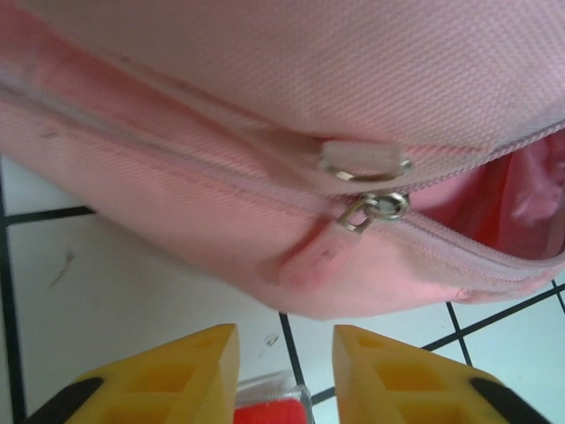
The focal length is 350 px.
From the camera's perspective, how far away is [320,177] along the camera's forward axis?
0.231 ft

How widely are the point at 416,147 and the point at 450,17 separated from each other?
2.1 centimetres

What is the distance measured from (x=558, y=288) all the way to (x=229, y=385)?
9.92 inches

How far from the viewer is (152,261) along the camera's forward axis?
0.468 ft

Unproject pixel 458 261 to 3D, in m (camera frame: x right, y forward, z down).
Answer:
(0.052, 0.101, 0.014)

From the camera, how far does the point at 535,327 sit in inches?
8.52

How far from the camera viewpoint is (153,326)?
0.447 ft

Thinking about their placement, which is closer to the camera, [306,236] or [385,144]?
[385,144]

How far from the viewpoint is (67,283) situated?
0.425 feet

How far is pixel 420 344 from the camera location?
0.594ft

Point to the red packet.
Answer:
[269,413]

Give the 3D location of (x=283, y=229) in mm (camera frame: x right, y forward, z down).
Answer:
(1, 95, 4)

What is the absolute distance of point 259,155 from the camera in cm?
7.8

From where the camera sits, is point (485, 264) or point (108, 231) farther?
point (108, 231)

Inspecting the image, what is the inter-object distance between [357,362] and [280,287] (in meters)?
0.045

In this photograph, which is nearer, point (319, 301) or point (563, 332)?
point (319, 301)

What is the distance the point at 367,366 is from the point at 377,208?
0.119ft

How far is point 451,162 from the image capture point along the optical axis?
0.200 feet
